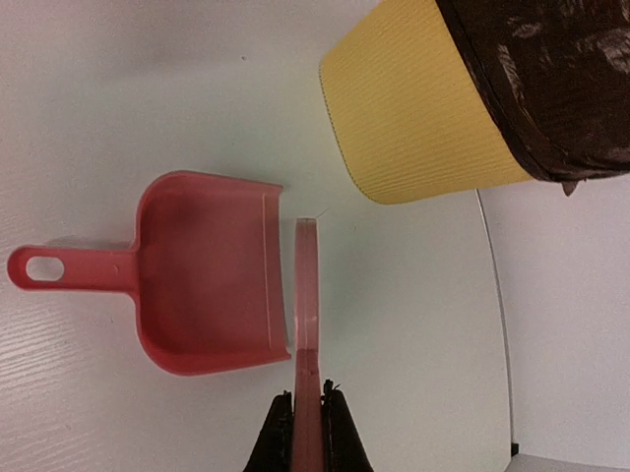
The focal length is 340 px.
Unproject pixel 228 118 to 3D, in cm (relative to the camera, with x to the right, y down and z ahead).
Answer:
(-6.8, -10.1, 27.2)

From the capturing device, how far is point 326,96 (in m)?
0.34

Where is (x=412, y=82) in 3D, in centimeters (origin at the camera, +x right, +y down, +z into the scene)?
(8.3, -12.2, 23.9)

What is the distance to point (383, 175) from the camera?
1.031ft

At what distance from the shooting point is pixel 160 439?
202 mm

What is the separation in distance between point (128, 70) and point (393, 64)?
0.22 meters

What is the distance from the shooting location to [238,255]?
261 millimetres

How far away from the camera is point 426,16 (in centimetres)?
20.9

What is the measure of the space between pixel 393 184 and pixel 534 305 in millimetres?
400

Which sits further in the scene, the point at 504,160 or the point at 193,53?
the point at 193,53

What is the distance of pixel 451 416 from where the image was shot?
398mm

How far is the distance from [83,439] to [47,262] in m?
0.13

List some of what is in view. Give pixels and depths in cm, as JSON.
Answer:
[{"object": "yellow bin", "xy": [423, 109], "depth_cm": 24.2}, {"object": "pink dustpan", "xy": [204, 285], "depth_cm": 24.2}, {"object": "flat pink brush", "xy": [306, 296], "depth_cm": 13.1}]

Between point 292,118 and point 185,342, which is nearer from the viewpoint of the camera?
point 185,342

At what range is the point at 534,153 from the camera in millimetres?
196

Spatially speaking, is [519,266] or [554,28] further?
[519,266]

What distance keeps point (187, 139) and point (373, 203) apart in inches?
7.96

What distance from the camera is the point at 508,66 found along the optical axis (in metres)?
0.17
